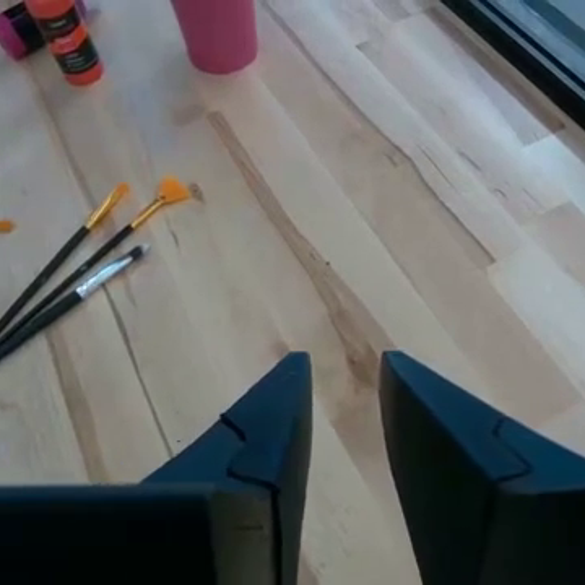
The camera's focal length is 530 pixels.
**What would the coordinates of the pink cup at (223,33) be in the camera's reference frame (x forward, y left, z up), in centimeters?**
(41.0, 6.4, 19.9)

**From the spot where the gripper fingertips meet, where is the paintbrush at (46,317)? I want three numbers in centimeters, along the camera axes x forward, y left, z up.**
(22.3, 17.4, 0.0)

